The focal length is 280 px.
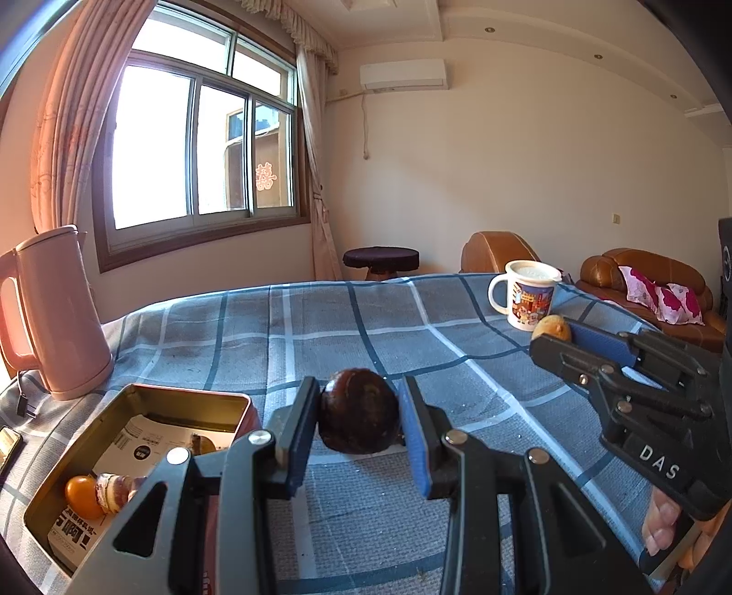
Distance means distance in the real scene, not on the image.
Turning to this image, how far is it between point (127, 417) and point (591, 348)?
1.244ft

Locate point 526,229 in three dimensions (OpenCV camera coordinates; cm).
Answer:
(149.7, -74.2, 207.6)

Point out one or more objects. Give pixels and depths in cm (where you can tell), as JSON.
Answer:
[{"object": "pale striped fruit", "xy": [115, 490]}, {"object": "open metal tin", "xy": [137, 398], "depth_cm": 20.6}, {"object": "blue checked cloth", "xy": [366, 321], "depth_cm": 41.3}, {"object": "dark brown round fruit", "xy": [358, 411], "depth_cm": 10.4}, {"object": "pink kettle", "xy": [55, 316]}, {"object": "dark stool", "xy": [381, 261], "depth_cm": 201.8}]

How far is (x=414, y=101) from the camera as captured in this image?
6.409ft

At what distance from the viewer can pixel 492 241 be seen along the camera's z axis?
4.286 feet

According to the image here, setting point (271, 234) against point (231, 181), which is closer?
point (231, 181)

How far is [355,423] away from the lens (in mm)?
102

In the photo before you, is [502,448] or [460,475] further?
[502,448]

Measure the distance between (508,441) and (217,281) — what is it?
1.533m

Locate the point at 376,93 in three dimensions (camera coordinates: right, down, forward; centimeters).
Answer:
(17.1, -204.4, 200.5)

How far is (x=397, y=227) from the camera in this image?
2.438 metres

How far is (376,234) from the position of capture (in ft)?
8.257

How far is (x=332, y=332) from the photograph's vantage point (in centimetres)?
38.6

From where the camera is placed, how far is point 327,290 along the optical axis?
43.9cm

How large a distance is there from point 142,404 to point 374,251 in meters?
2.098

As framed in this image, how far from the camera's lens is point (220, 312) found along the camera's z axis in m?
0.393

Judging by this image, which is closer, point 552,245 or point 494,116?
point 494,116

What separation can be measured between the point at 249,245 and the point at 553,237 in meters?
2.493
